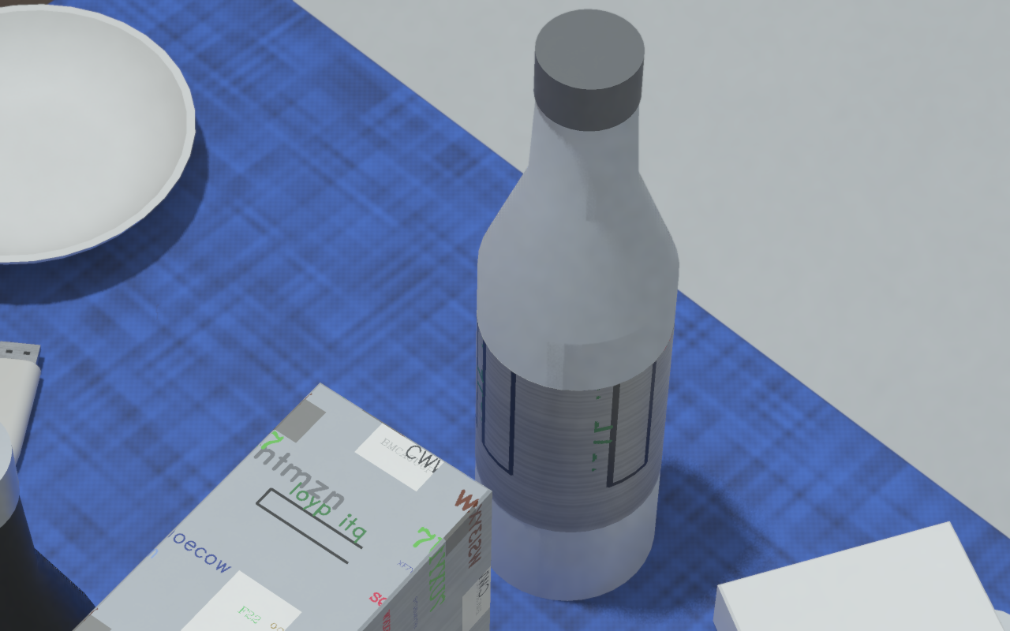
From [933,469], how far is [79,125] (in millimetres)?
1080

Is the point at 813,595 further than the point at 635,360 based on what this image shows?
Yes

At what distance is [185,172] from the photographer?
110.1 centimetres

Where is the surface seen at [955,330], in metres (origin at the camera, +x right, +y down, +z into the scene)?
(0.319, 0.011, 2.149)

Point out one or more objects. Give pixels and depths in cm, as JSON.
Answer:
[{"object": "bottle", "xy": [576, 326], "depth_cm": 87.8}]

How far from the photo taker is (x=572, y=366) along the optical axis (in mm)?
889

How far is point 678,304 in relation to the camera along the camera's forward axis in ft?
3.498

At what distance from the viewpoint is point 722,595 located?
0.965 m

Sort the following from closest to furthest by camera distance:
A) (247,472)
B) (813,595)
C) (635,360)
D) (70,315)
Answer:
1. (247,472)
2. (635,360)
3. (813,595)
4. (70,315)

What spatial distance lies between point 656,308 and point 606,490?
81 mm

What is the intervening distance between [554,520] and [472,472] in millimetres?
73

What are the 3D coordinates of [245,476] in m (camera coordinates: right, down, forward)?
(-0.065, 0.040, 0.760)

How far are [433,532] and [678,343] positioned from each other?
1.043ft

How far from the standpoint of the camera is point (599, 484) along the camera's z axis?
939mm

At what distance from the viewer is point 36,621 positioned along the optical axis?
78.1cm

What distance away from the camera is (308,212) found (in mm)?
1090

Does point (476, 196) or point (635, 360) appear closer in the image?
point (635, 360)

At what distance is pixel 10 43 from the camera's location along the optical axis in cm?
111.8
